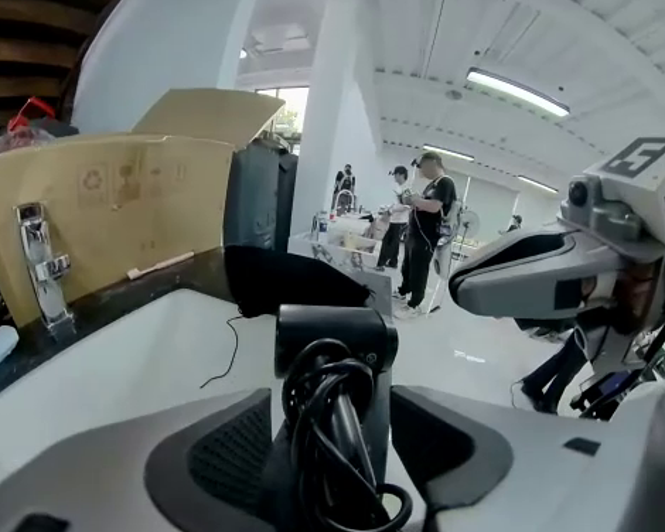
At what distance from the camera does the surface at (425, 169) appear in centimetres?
178 centimetres

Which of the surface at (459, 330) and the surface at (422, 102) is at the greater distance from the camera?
the surface at (422, 102)

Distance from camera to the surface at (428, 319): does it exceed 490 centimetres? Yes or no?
no

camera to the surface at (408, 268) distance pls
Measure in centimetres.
212 centimetres

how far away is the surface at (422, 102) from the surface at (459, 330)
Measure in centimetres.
338 centimetres

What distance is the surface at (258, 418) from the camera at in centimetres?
7 centimetres

